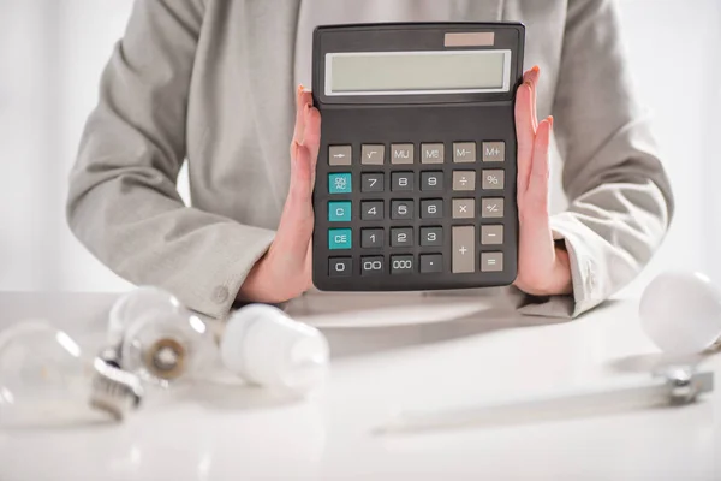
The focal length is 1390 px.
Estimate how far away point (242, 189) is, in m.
1.150
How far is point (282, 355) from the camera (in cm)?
75.1
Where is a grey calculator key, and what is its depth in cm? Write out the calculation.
Pixel: (463, 249)
Edges: (462, 272), (464, 226)
Size in the image = √((464 − 462)² + (272 − 226)²) = 46 px
Physical size ≈ 3.0 cm
Distance = focal length × physical size / size in the image = 1390 × 3.0 / 46 = 90.7 cm
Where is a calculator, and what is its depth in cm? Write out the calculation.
Pixel: (416, 155)
Edges: (406, 290), (425, 23)
Size in the image = √((425 − 406)² + (290 − 23)²) = 268 px
Physical size ≈ 17.6 cm
Distance = focal length × physical size / size in the image = 1390 × 17.6 / 268 = 91.3 cm
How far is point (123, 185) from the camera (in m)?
1.051
